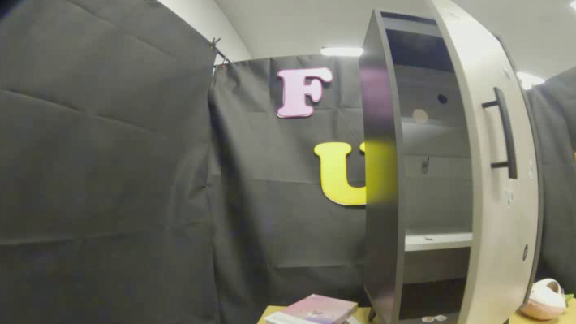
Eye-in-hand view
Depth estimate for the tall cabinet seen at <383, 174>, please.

About 0.600 metres.

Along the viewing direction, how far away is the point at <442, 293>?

Depth: 0.541 metres.

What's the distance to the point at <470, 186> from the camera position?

Depth: 0.759 metres.

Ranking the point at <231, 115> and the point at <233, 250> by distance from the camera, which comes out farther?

The farther one is the point at <231, 115>.

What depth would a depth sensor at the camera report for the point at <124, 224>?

Close to 0.713 metres.

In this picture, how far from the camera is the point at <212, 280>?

1.040 metres or so.

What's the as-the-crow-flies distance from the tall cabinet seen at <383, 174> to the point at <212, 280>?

Estimated: 0.935 metres.

